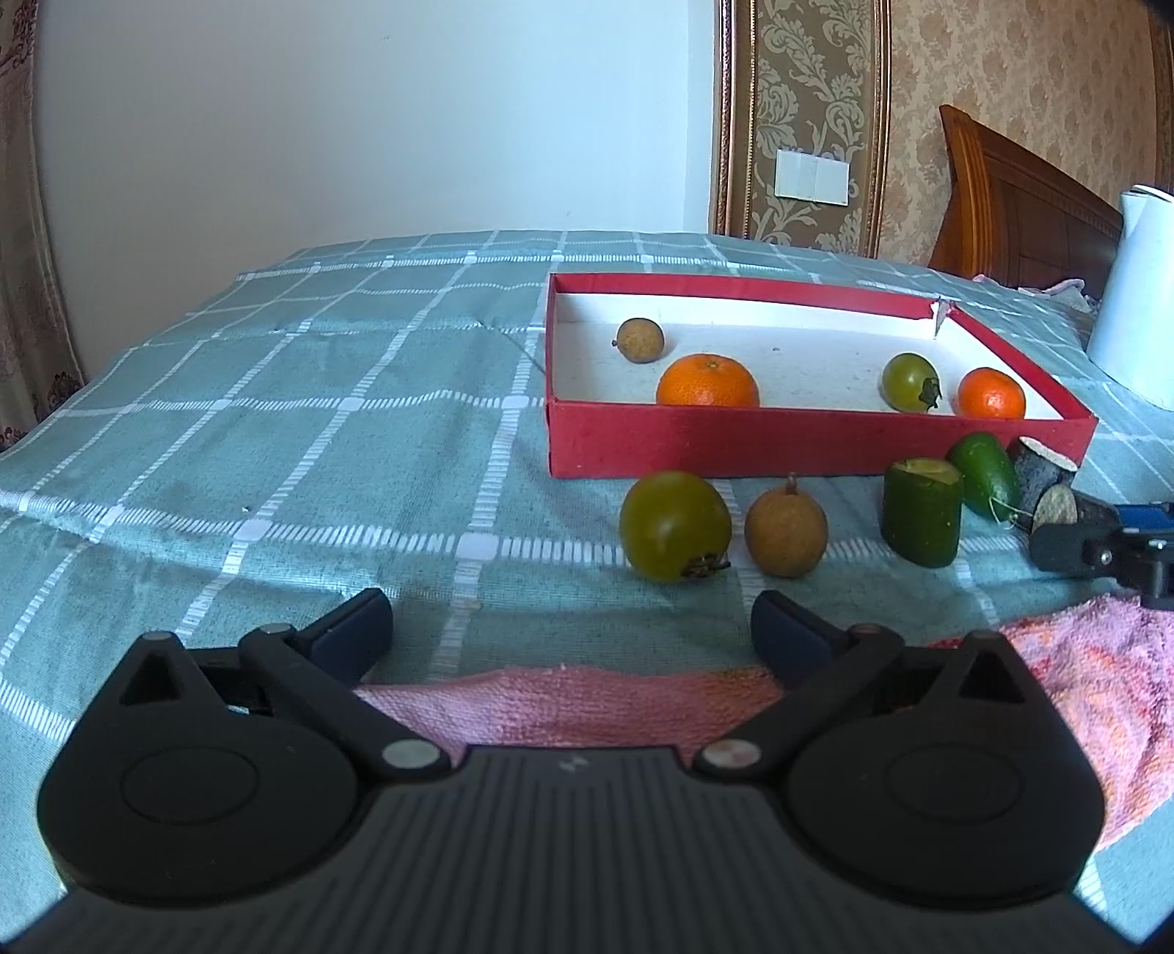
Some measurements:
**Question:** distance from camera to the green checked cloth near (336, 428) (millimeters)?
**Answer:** 250 millimeters

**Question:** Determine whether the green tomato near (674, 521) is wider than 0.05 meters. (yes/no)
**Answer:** no

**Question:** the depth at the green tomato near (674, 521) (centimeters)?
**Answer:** 15 centimeters

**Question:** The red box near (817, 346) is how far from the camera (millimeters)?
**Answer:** 336 millimeters

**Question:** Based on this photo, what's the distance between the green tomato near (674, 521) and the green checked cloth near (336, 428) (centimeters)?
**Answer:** 18 centimeters

